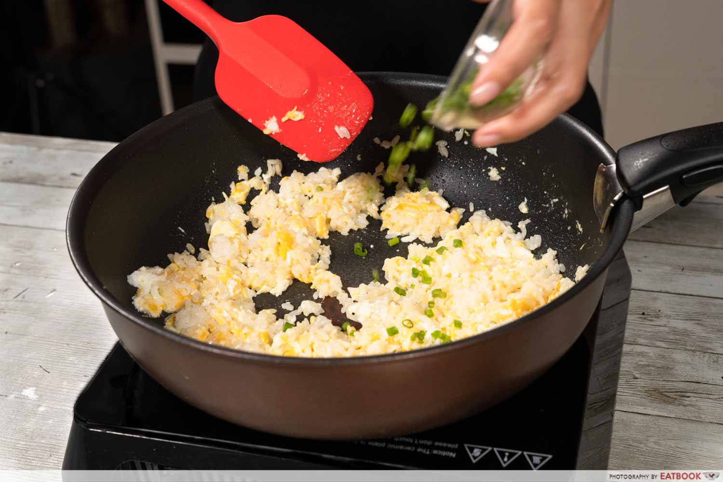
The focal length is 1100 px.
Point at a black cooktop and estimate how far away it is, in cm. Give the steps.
Position in the image: (466, 444)
Opposite edges: (67, 448), (614, 401)
Apparent span = sqrt((614 - 67)^2 + (448 - 401)^2) = 549 px
Actual span ≈ 27.2 cm
Distance from the camera = focal length * actual span / apparent span = 1100 * 27.2 / 549 = 54.5 cm
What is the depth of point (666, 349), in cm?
62.9
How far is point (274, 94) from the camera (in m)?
0.682
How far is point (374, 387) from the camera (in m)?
0.492
